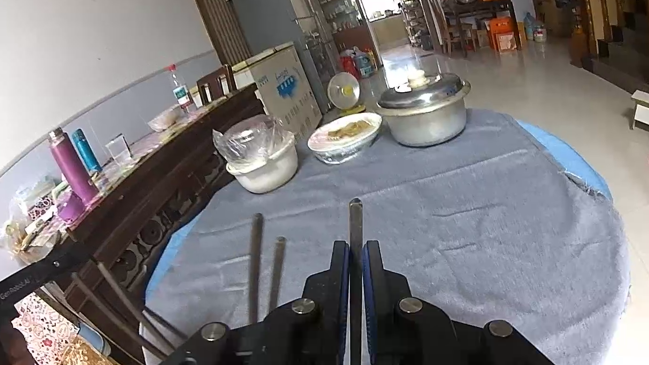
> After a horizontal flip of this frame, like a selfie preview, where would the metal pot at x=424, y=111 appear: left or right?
Left.
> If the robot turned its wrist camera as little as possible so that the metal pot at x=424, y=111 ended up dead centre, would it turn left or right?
Right.
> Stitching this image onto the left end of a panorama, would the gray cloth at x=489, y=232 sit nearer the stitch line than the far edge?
Yes.
